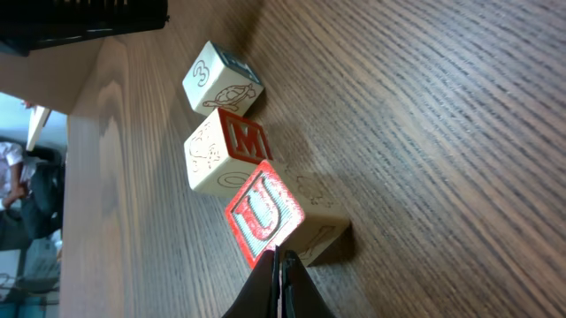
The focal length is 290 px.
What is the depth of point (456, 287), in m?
0.084
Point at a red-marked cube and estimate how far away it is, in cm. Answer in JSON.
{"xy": [286, 215], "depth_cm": 9.5}
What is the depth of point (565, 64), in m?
0.079
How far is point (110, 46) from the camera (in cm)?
43.0
